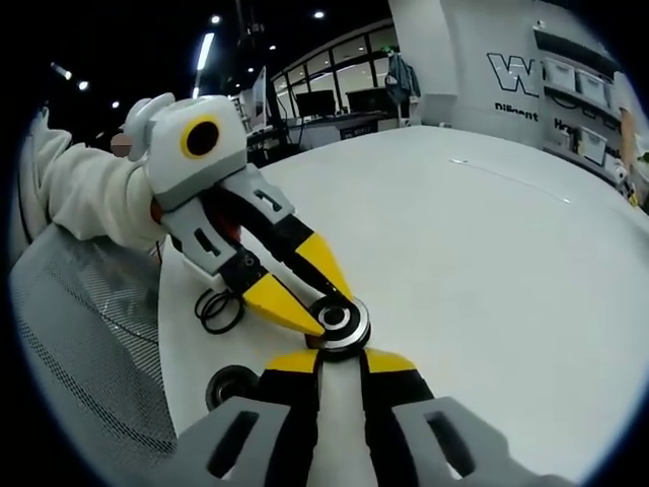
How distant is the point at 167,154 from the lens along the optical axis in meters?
0.085

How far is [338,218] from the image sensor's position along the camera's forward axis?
258mm

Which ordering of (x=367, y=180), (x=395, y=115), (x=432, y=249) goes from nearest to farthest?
(x=432, y=249)
(x=367, y=180)
(x=395, y=115)

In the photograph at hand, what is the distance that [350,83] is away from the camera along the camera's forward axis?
3.135 m

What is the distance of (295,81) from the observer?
3938 millimetres

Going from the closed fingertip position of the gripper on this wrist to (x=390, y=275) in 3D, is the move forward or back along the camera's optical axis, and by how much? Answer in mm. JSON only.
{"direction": "forward", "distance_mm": 45}

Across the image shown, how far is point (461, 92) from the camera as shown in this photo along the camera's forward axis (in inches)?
59.49

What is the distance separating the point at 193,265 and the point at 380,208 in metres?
0.217

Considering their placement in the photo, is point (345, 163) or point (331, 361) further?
point (345, 163)

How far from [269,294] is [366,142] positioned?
0.653m

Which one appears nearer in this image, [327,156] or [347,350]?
[347,350]

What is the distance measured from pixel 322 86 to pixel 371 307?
489.7 cm

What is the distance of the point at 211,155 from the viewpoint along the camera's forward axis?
11.1cm

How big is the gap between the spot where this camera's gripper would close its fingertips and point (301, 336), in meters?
0.030

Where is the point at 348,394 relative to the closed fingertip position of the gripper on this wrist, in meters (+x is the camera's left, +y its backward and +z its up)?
(-0.003, 0.024, -0.020)

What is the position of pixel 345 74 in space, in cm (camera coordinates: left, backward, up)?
(-18.4, -307.4, 331.3)

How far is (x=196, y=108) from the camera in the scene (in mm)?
87

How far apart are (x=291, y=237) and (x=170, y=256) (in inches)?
10.78

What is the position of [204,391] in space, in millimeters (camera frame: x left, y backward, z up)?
(93, -105, -100)

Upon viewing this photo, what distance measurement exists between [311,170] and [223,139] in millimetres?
352

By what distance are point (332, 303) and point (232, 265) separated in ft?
0.213

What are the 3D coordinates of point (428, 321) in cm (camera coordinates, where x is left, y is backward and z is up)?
(-6.3, -12.9, -4.9)

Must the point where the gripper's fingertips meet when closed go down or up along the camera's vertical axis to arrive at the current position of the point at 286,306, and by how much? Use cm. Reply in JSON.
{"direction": "up", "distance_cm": 3.1}

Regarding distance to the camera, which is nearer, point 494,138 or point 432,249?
point 432,249

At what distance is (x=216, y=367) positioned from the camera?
12.2cm

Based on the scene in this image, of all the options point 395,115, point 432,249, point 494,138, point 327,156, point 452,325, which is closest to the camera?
point 452,325

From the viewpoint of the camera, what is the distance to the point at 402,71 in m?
1.657
